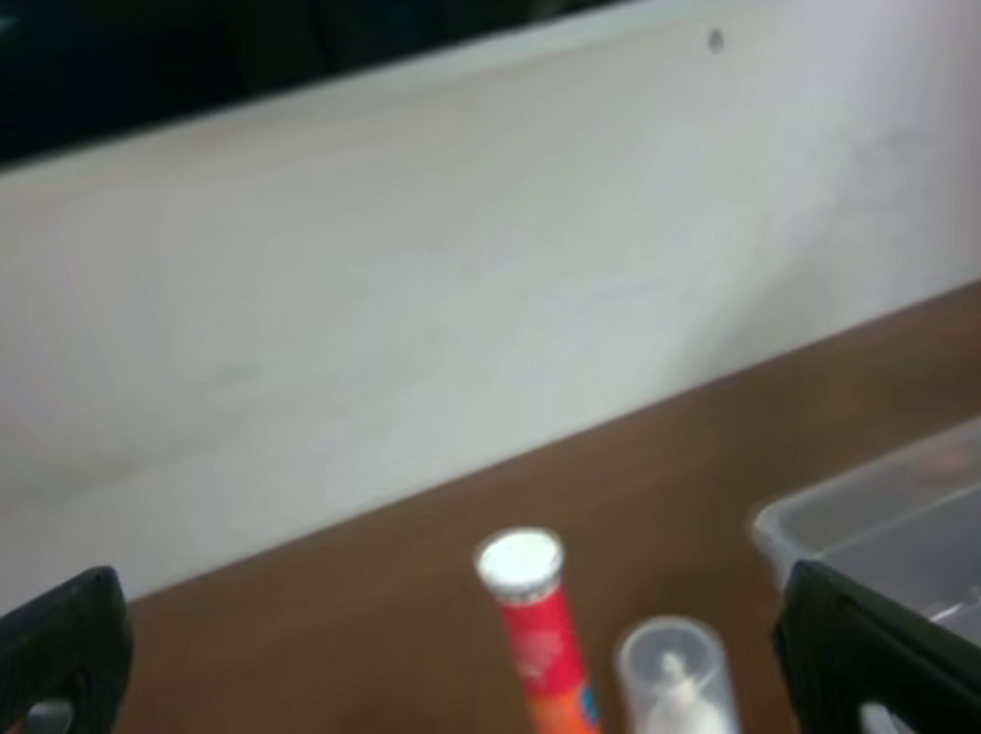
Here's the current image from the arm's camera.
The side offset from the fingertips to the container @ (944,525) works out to 0.251 metres to the right.
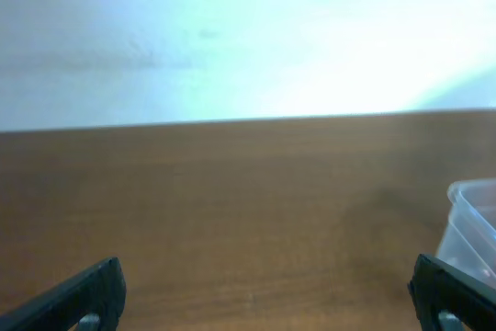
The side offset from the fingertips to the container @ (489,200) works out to 0.225 metres to the right.
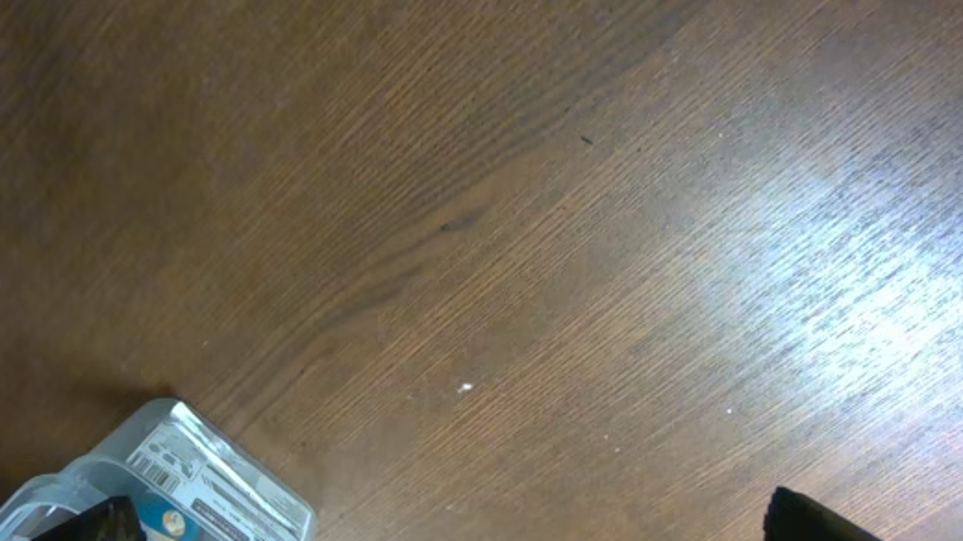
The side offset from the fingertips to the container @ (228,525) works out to 0.092 metres to the left.
